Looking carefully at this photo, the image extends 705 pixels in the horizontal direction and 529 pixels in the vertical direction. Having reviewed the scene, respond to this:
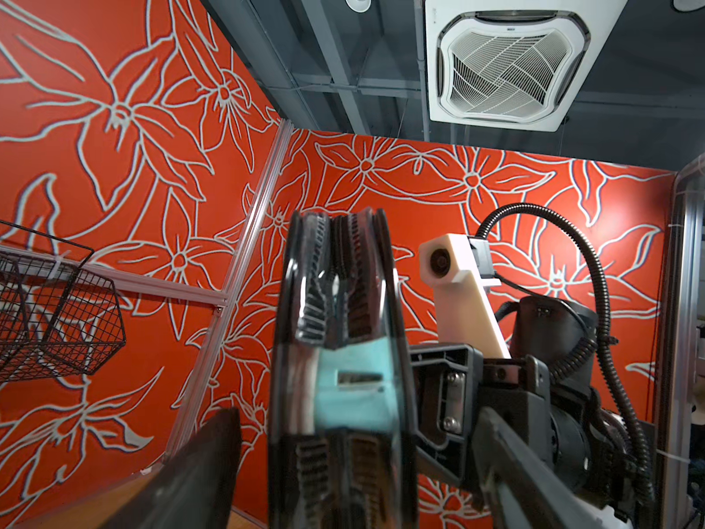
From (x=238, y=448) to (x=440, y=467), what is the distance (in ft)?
0.31

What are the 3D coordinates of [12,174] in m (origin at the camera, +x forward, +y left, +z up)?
(0.421, 0.470, 0.117)

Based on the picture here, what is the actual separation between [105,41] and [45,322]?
0.43 metres

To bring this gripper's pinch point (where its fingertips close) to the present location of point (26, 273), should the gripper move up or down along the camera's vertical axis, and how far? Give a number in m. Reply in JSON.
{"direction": "up", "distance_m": 0.036}

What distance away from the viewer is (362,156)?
86.1cm

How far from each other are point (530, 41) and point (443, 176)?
145.5 centimetres

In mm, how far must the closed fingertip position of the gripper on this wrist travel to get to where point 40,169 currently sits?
608

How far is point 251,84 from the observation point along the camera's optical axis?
793mm

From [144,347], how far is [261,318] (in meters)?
0.27

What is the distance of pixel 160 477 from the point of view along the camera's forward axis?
70 mm

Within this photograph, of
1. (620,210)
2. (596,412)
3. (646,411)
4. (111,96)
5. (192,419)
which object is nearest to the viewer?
(596,412)

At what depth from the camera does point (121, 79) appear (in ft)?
1.69

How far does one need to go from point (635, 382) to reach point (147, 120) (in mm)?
1067

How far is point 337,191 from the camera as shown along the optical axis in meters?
0.86

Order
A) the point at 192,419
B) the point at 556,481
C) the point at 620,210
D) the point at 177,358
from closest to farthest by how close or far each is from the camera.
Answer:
the point at 556,481 → the point at 620,210 → the point at 177,358 → the point at 192,419

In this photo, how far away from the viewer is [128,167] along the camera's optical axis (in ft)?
1.83

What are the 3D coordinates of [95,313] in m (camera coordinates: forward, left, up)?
(0.560, 0.469, -0.083)

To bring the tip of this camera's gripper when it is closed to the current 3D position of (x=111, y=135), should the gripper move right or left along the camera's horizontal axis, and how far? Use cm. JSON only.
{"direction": "left", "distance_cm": 42.0}

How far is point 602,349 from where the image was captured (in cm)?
21.7

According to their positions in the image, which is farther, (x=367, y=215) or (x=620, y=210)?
(x=620, y=210)

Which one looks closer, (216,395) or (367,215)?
(367,215)

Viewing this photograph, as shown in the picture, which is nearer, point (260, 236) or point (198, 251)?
point (198, 251)

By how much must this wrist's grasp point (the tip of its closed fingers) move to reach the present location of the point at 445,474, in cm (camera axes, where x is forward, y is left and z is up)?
(4.6, -4.1, -4.6)

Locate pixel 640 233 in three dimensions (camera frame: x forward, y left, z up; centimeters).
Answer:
(62.9, -63.2, 6.3)

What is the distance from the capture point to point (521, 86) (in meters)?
1.87

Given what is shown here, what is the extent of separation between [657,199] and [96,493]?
131.6 centimetres

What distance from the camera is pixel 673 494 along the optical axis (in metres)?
0.50
